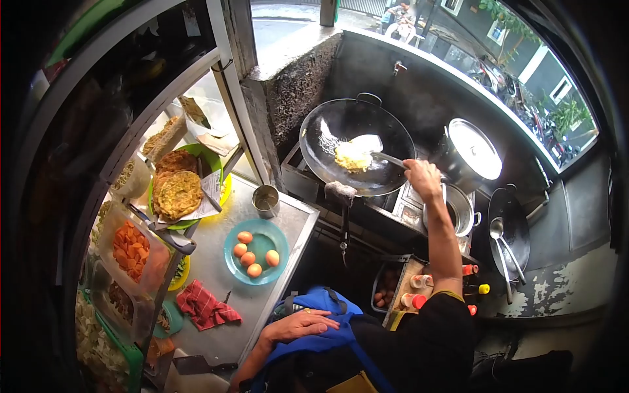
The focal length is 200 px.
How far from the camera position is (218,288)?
0.603 m

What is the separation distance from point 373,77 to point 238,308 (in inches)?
42.61

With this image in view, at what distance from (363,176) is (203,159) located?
603 mm

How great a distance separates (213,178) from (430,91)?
85.5 centimetres

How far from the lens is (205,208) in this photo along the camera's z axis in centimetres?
37.1

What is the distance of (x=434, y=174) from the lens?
16.05 inches

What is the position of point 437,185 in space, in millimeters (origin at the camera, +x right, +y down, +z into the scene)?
(265, -38, 388)

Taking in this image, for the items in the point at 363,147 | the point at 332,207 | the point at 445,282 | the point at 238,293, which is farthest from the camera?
the point at 332,207

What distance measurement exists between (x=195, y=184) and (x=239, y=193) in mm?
324

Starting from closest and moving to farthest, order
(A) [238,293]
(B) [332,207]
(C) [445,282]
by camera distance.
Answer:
(C) [445,282], (A) [238,293], (B) [332,207]

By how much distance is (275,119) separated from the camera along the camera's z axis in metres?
0.648

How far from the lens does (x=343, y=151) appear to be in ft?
2.808

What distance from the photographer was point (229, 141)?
437 millimetres

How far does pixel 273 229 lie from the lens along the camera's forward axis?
2.172 ft

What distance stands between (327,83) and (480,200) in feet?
3.309

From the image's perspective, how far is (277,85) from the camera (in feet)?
1.764

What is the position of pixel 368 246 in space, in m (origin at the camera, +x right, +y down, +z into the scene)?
(0.375, 0.321, 1.433)

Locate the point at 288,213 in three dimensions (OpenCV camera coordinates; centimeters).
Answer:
(-10.4, 3.7, 71.3)

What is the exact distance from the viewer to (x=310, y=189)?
844 millimetres

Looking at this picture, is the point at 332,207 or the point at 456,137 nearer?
the point at 456,137

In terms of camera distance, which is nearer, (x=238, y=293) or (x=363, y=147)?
(x=238, y=293)

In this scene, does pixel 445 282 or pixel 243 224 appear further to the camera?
pixel 243 224

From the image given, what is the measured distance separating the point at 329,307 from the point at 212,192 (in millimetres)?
422
